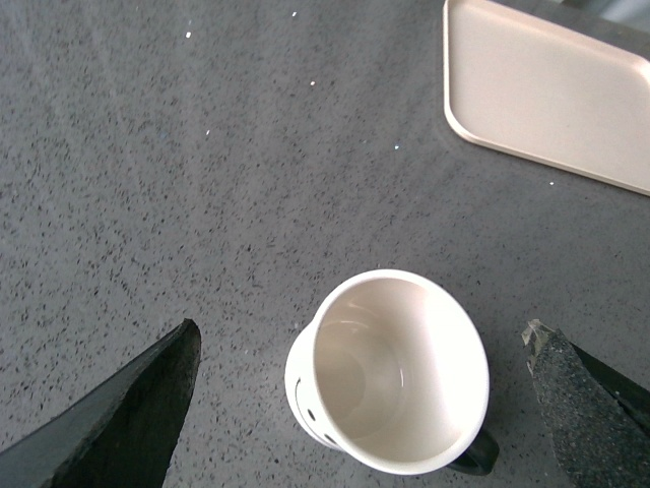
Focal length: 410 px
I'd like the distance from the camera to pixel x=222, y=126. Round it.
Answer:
Close to 13 in.
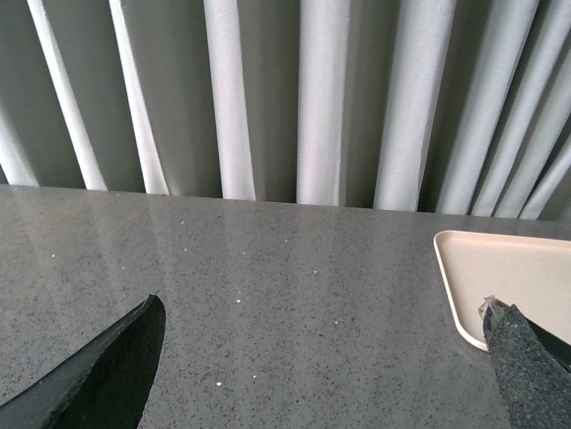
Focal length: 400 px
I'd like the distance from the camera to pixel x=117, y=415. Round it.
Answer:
Close to 3 in.
